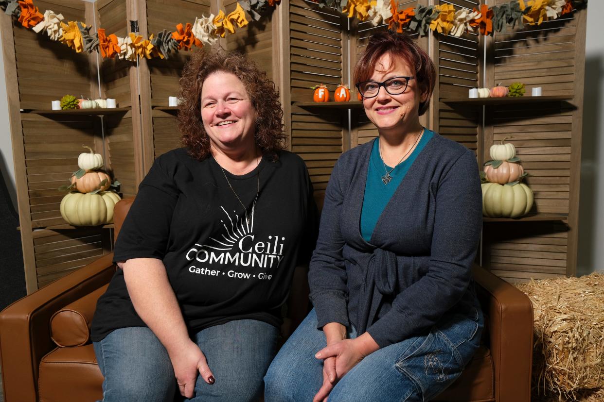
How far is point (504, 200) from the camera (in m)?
2.551
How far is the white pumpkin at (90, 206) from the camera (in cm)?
280.5
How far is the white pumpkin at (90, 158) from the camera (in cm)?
287.9
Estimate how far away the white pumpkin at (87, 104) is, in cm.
287.9
